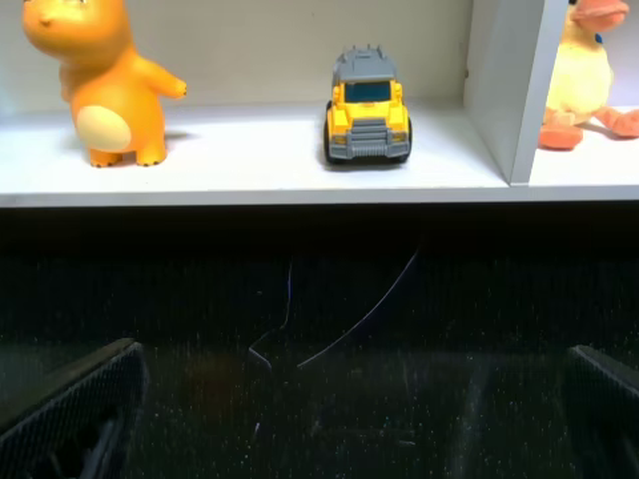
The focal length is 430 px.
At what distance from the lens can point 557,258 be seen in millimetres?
364

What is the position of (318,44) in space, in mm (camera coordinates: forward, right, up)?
(436, 0, 198)

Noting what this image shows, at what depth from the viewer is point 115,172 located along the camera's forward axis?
34.1 cm

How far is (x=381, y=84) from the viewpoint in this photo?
0.29 m

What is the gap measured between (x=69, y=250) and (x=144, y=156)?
0.15 meters

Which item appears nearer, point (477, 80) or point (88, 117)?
point (88, 117)

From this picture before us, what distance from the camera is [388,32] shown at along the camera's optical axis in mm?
423

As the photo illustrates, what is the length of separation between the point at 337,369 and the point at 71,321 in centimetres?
21.1

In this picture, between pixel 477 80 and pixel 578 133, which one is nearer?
pixel 578 133

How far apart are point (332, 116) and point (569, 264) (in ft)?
0.77

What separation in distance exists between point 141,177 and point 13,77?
29.0 cm

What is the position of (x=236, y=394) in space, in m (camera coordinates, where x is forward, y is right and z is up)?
(0.269, -0.052, -0.097)

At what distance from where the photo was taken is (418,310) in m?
0.32

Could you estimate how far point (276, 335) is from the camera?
0.31m

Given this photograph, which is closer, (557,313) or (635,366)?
(635,366)

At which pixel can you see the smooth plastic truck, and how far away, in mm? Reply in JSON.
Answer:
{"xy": [368, 108], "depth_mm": 293}

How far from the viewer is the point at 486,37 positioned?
340 millimetres

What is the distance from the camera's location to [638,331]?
292 mm

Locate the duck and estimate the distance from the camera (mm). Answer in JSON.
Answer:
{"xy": [582, 67], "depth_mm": 321}
